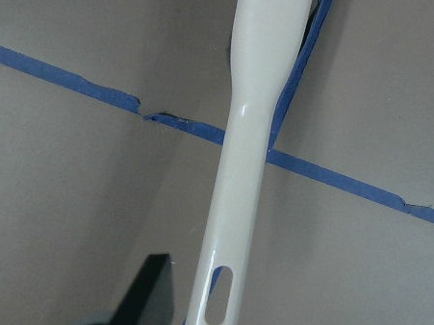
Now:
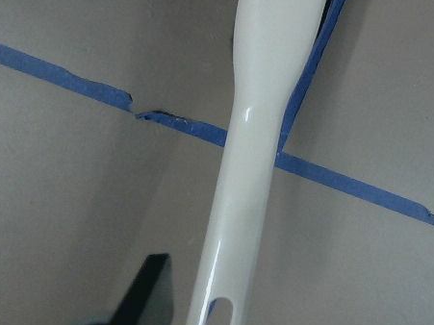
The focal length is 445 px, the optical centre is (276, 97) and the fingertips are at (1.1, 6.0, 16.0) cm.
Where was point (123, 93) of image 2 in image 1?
[132, 98]
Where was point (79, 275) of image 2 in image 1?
[90, 262]
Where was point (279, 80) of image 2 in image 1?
[270, 82]
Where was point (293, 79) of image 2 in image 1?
[283, 80]
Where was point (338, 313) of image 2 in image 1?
[325, 296]
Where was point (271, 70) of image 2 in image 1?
[264, 74]
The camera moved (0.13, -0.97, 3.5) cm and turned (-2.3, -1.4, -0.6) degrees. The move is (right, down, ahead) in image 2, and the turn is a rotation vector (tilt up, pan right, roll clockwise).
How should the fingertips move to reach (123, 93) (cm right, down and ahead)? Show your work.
Match in image 1: (132, 98)
Lens distortion: small
Without the rotation = (132, 98) rotated by (2.3, 1.4, 0.6) degrees = (144, 79)
Parallax in x = 144 − 123 = 21 px
Pixels from centre = 144 − 276 = -132 px
Depth = (focal length × move right − pixels from centre × move ahead) / parallax = (445 × 0.13 − (-132) × 3.5) / 21 = (57.85 − (-462)) / 21 = 519.85 / 21 = 24.8 cm
Right of the camera = (x − centre x) × depth / focal length = (123 − 276) × 24.8 / 445 = -8.5 cm
Down from the camera = (y − centre y) × depth / focal length = (93 − 97) × 24.8 / 445 = -0.2 cm
From the fingertips = (right, down, depth) − fingertips = (-8.5, -0.2, 24.8) − (1.1, 6.0, 16.0) = (-9.6, -6.2, 8.8) cm
Between the fingers? no
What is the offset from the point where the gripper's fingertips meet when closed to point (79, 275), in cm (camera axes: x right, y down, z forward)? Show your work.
Match in image 1: (90, 262)
Lens distortion: small
Without the rotation = (90, 262) rotated by (2.3, 1.4, 0.6) degrees = (104, 239)
Parallax in y = 239 − 275 = -36 px
Pixels from centre = 239 − 97 = 142 px
Depth = (focal length × move down − pixels from centre × move ahead) / parallax = (445 × (-0.97) − 142 × 3.5) / (-36) = (-431.65 − 497) / (-36) = -928.65 / (-36) = 25.8 cm
Right of the camera = (x − centre x) × depth / focal length = (79 − 276) × 25.8 / 445 = -11.4 cm
Down from the camera = (y − centre y) × depth / focal length = (275 − 97) × 25.8 / 445 = 10.3 cm
From the fingertips = (right, down, depth) − fingertips = (-11.4, 10.3, 25.8) − (1.1, 6.0, 16.0) = (-12.5, 4.3, 9.8) cm
Between the fingers? no
